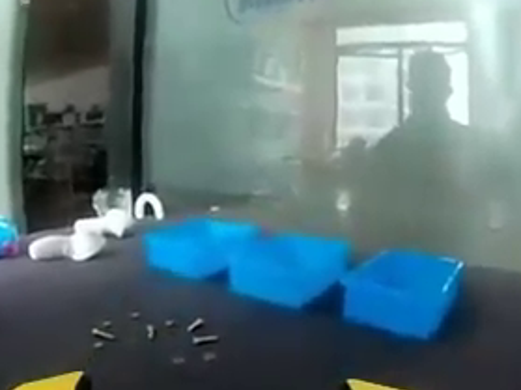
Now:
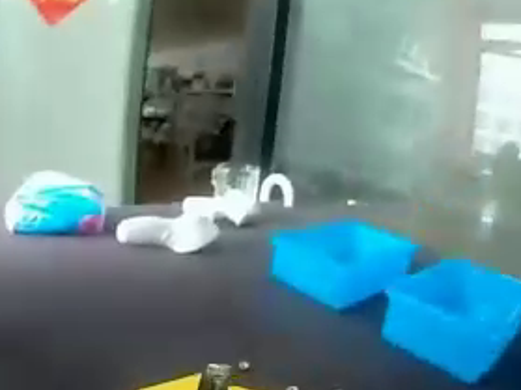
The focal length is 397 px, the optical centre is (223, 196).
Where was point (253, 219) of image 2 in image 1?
[131, 231]
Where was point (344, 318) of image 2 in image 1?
[205, 283]
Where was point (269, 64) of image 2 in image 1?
[132, 101]
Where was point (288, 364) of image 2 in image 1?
[166, 313]
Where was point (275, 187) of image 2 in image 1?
[146, 204]
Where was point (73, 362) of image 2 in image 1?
[27, 332]
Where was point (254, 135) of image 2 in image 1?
[124, 163]
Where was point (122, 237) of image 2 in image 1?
[34, 255]
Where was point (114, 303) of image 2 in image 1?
[42, 297]
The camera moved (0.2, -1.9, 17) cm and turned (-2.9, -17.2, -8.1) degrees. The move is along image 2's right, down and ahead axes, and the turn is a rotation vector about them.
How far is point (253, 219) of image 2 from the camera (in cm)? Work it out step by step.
In image 1: (131, 231)
Lens distortion: small
Corrected for the turn = (131, 231) rotated by (2.9, 17.2, 8.1) degrees = (249, 206)
Parallax in y = 206 - 219 = -13 px
Pixels from centre = 206 - 196 = 10 px
Depth = (focal length · move down - pixels from centre · move ahead) / parallax = (397 · (-1.9) - 10 · 17) / (-13) = (-754.3 - 170) / (-13) = -924.3 / (-13) = 71.1 cm
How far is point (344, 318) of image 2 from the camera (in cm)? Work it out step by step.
In image 1: (205, 283)
Lens distortion: too large to triangulate
Depth by eye ≈ 36.7 cm
